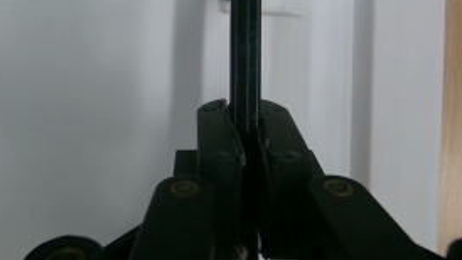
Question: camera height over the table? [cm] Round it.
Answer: It's 27 cm up.

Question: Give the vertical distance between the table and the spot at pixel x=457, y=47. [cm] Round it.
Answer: It's 0 cm up.

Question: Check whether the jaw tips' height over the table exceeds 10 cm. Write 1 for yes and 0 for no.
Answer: 1.

